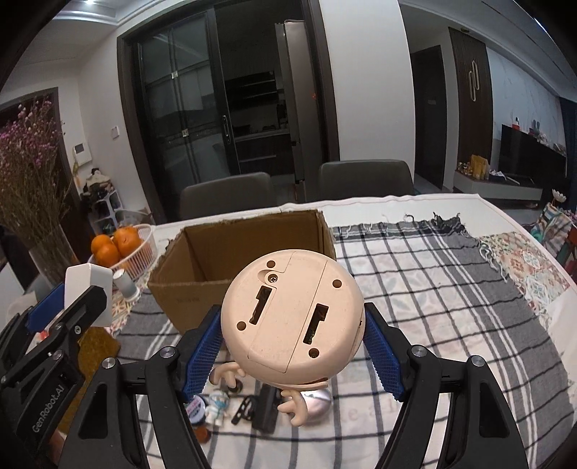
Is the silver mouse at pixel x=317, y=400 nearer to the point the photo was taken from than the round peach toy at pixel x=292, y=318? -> no
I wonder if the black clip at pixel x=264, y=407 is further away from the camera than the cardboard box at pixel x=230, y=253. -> no
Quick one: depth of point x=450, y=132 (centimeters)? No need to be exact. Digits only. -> 198
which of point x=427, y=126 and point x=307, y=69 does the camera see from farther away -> point x=427, y=126
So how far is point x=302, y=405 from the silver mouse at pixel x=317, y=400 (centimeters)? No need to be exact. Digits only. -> 15
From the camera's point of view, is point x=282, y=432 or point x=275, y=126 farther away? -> point x=275, y=126
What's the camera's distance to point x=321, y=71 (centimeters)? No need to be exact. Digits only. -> 108
